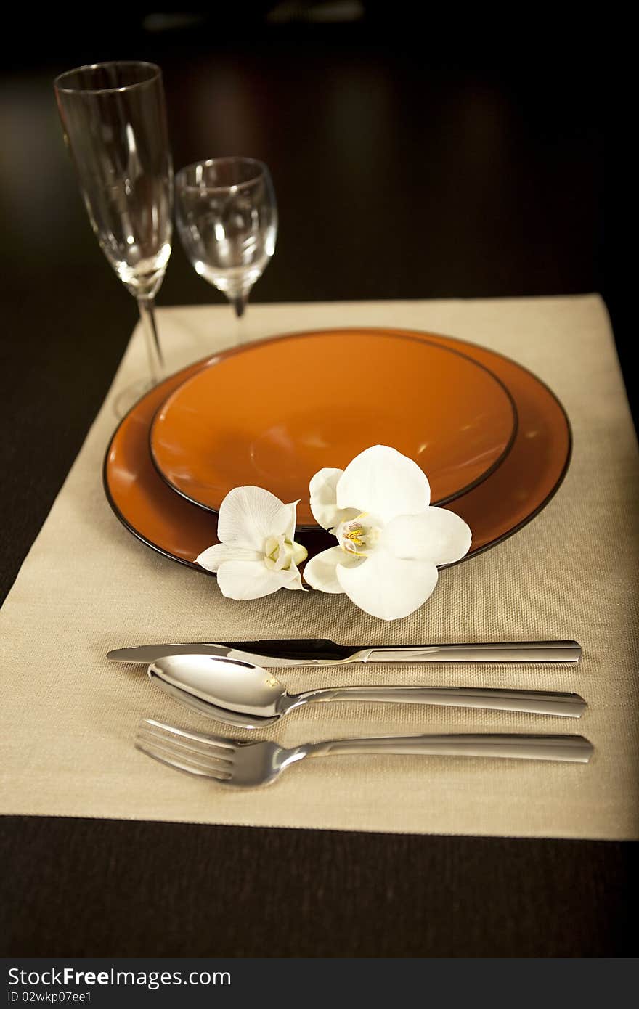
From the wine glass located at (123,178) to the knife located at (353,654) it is 36 centimetres.
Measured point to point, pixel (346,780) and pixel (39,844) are 14 centimetres apart.
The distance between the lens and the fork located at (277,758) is 62 centimetres.
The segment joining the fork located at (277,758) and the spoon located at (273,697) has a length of 3 centimetres.
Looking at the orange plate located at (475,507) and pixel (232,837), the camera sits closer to pixel (232,837).
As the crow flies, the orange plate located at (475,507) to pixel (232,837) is 23 centimetres.
